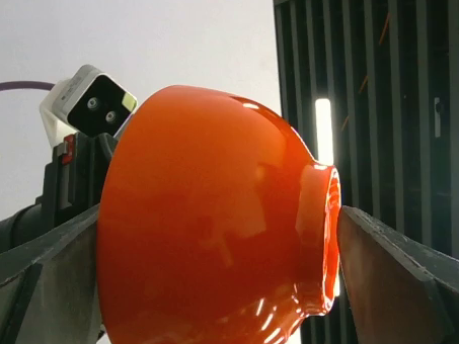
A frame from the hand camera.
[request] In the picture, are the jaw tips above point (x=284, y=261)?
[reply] yes
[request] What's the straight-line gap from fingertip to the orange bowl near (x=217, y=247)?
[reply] ~1.1 inches
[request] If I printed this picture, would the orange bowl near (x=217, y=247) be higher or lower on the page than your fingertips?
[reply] lower
